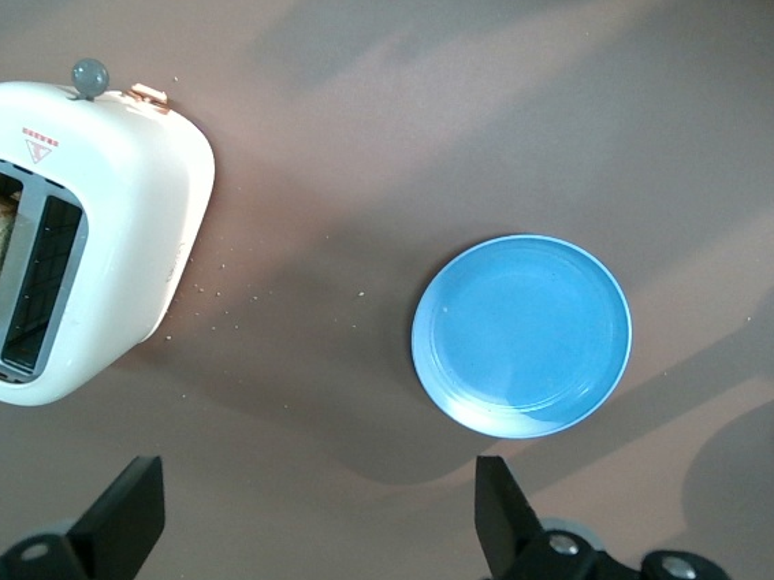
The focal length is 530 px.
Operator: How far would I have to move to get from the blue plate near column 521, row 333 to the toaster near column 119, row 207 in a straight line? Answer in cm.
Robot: A straight line from the blue plate near column 521, row 333 to the toaster near column 119, row 207 would be 36.7 centimeters long.
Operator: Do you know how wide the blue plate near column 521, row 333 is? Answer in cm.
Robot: The blue plate near column 521, row 333 is approximately 20.1 centimeters in width.
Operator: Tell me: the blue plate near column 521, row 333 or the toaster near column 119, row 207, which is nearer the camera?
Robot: Between the blue plate near column 521, row 333 and the toaster near column 119, row 207, the lens is nearest to the toaster.
